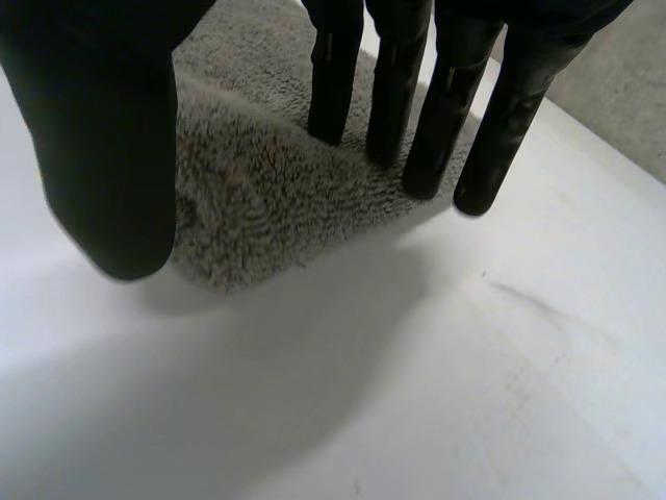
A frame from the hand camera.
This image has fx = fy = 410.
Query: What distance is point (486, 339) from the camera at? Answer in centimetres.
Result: It's about 17.2 centimetres away.
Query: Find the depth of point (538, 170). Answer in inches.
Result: 13.7 inches from the camera.
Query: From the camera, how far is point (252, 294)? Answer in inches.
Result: 5.8 inches.
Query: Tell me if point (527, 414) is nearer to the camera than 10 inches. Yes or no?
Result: Yes
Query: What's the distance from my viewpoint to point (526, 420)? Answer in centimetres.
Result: Estimated at 15.1 centimetres.
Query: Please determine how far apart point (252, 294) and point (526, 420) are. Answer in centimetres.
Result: My estimate is 11.1 centimetres.
